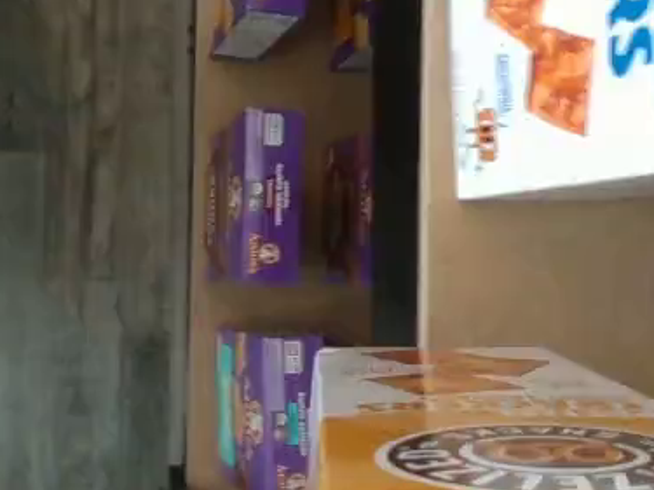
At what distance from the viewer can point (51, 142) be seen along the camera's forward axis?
3.423 feet

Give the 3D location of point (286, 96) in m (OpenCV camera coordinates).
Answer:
(-0.039, -0.145, 1.028)

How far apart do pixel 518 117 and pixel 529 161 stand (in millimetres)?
15

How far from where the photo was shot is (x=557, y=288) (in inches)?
15.08

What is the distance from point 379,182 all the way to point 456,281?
69 millimetres

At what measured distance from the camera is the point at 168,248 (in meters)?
1.07

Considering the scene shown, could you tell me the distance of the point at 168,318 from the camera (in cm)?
106.7

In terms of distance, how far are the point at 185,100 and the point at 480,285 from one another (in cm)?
75.0

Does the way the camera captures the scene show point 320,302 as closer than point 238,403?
No

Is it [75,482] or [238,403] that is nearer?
[238,403]

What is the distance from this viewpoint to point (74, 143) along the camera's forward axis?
41.30 inches

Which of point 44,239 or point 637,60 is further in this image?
point 44,239

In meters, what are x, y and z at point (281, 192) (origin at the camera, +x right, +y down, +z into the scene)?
(-0.036, -0.041, 0.820)

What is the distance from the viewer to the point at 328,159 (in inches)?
40.12

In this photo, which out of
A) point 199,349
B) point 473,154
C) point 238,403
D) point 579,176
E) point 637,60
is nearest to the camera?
point 637,60

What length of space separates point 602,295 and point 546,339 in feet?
0.09

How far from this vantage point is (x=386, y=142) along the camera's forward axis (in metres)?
0.42

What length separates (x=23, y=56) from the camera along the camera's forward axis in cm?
103.9

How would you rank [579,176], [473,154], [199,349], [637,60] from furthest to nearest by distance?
[199,349], [473,154], [579,176], [637,60]

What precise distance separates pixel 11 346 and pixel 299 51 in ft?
1.31

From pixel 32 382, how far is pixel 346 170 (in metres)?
0.37

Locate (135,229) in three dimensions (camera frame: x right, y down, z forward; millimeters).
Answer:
(-193, -16, 1062)

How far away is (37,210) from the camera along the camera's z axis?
3.405ft
